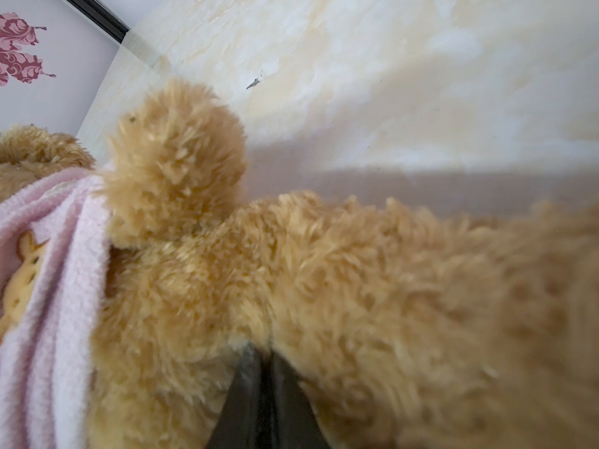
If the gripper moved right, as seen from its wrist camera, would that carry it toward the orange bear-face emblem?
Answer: No
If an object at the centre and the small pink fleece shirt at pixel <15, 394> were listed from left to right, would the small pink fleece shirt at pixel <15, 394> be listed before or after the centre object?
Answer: Before
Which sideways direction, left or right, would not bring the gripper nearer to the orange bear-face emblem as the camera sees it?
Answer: Right
